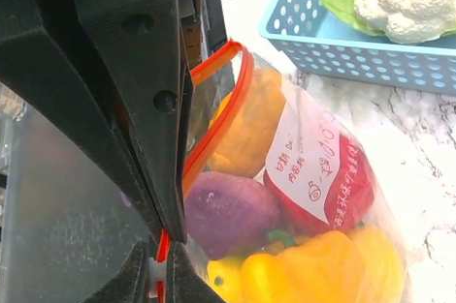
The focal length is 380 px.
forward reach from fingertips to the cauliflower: 23.3 cm
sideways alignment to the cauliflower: 20.1 cm to the right
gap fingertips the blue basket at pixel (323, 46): 28.3 cm
